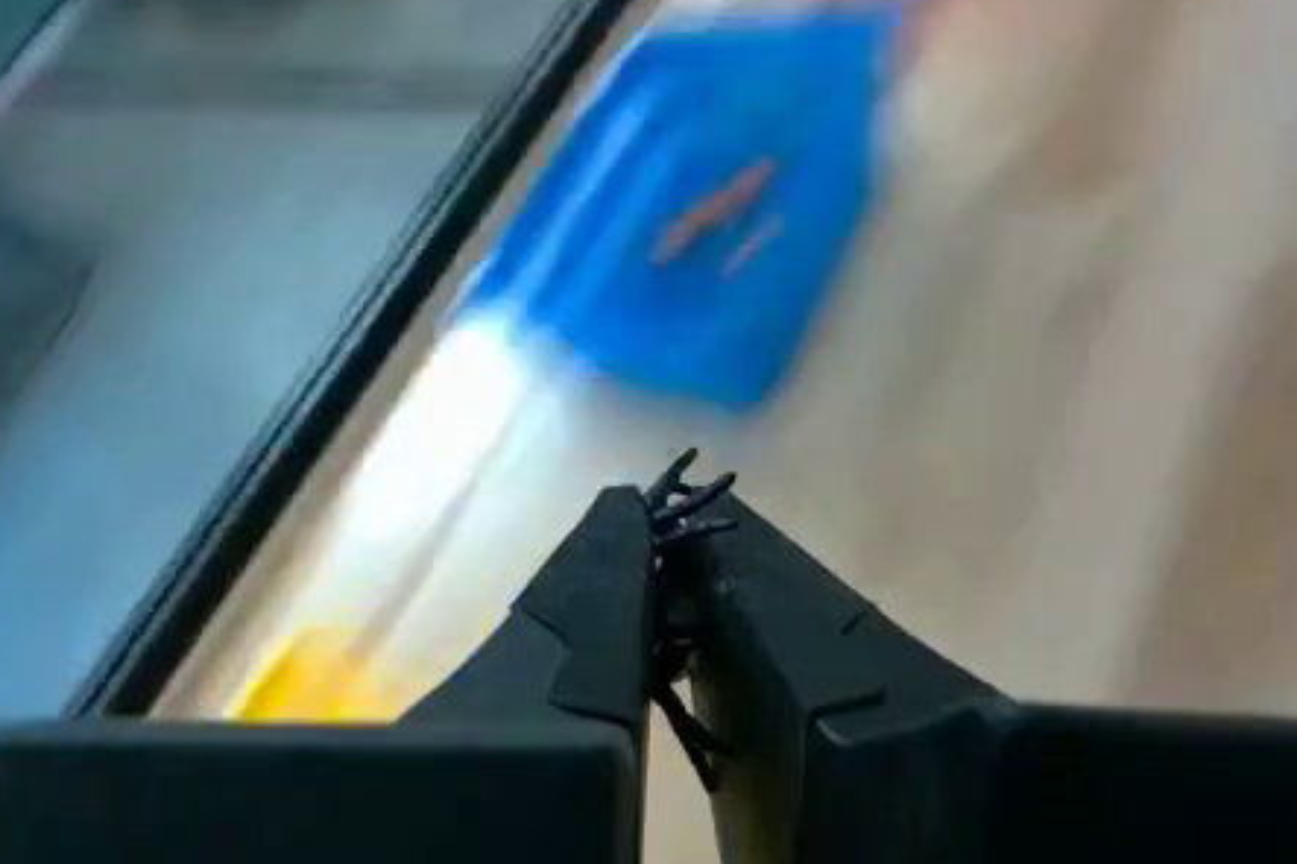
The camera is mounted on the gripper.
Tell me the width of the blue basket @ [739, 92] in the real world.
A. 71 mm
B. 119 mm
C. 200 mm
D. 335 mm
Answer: B. 119 mm
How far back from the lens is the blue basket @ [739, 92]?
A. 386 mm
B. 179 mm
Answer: A. 386 mm
